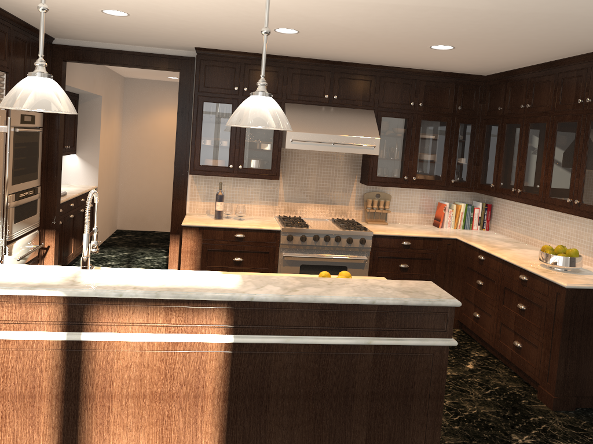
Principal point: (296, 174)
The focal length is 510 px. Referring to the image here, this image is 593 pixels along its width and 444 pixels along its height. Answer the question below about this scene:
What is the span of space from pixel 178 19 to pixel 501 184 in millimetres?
3385

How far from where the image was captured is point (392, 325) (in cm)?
231

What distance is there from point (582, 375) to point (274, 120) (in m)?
3.01

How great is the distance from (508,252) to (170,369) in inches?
133

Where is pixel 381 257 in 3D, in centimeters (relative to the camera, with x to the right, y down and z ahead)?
(86, 84, 513)

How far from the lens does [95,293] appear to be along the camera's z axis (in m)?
2.09

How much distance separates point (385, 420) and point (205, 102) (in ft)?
11.6

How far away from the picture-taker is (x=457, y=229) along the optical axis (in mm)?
5607

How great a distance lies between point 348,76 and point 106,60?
2.47 meters

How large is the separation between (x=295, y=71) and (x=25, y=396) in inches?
149

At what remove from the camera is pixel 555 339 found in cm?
362

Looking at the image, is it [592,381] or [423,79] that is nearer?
[592,381]

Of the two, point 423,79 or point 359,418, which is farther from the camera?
point 423,79

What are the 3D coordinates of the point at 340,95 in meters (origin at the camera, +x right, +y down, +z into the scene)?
(0.45, -0.80, 5.25)

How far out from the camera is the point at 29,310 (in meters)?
2.08

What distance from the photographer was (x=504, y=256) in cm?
433

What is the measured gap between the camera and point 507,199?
16.1 feet

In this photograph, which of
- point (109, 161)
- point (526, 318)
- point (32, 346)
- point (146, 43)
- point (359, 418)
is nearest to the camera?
point (32, 346)

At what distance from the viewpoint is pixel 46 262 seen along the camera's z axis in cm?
524

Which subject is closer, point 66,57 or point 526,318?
point 526,318

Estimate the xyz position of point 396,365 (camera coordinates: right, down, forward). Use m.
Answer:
(0.46, 0.88, 2.33)

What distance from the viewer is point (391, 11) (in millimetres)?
3136

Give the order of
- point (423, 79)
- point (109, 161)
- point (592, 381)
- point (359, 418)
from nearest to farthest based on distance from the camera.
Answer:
point (359, 418) < point (592, 381) < point (423, 79) < point (109, 161)
